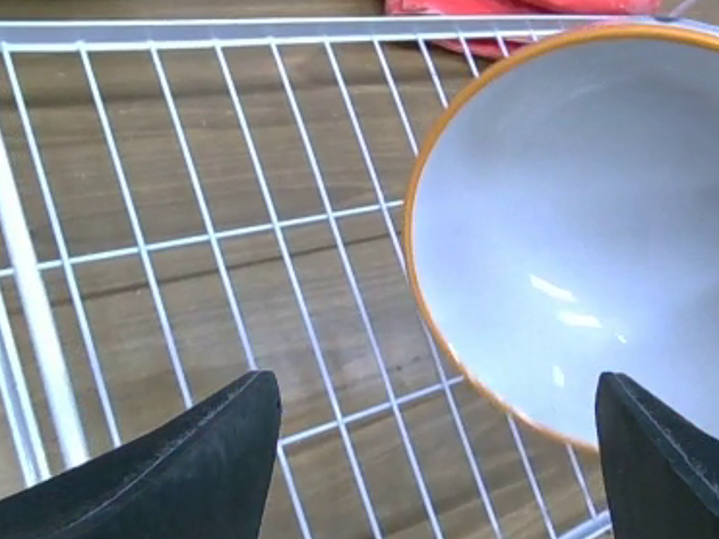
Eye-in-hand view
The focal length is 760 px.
- What's the camera depth reading for the spot at pixel (576, 268)?
- 20.0 cm.
- Based on this photo, what's the distance between the spot at pixel (561, 359) and the spot at pixel (619, 237)?
- 3.6 cm.
- how far away is the spot at pixel (576, 268) from the spot at pixel (283, 334)
- 18.2 cm.
